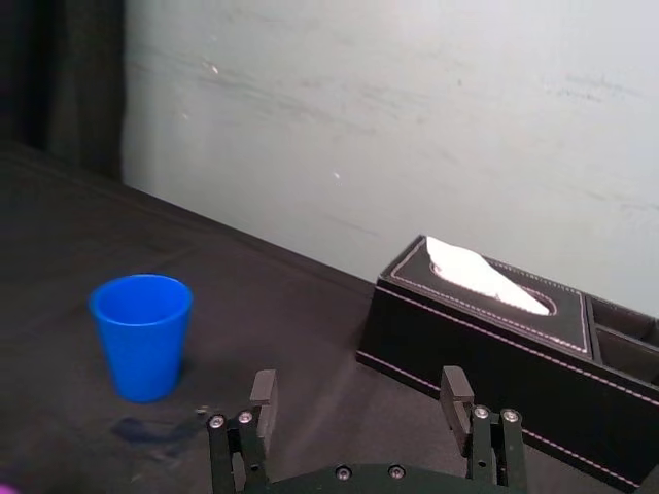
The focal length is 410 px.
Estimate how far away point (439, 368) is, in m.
0.35
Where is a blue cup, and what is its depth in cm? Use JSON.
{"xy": [142, 333], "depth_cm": 26.3}
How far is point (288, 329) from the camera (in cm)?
41.2
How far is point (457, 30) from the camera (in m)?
0.61
